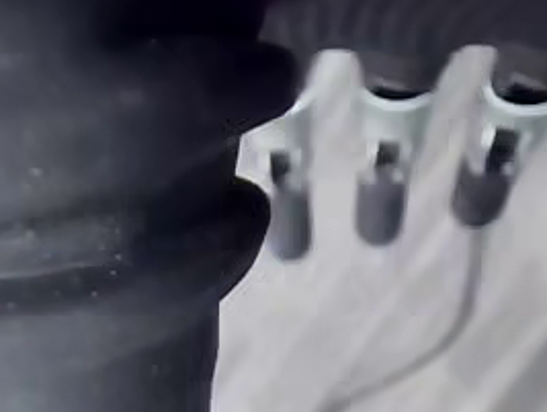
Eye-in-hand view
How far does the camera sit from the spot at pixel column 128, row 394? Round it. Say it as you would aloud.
seven centimetres

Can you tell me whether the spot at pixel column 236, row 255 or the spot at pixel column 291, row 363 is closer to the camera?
the spot at pixel column 236, row 255

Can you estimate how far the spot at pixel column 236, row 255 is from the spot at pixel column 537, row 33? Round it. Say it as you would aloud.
five centimetres

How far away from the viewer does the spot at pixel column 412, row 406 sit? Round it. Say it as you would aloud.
fifty-four centimetres

